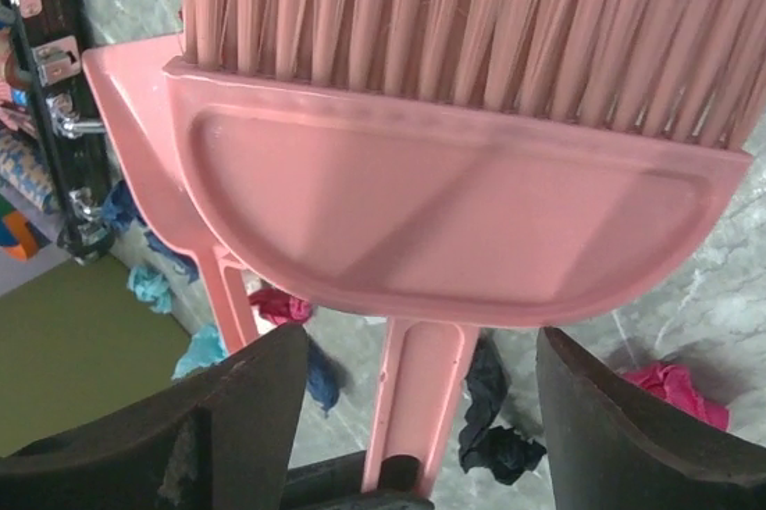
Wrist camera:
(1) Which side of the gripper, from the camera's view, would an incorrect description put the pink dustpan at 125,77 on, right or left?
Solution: right
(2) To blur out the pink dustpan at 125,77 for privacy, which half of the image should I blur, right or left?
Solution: left
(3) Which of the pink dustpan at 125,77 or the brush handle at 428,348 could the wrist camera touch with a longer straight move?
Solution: the pink dustpan
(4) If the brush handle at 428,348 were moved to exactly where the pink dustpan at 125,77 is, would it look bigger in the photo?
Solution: no
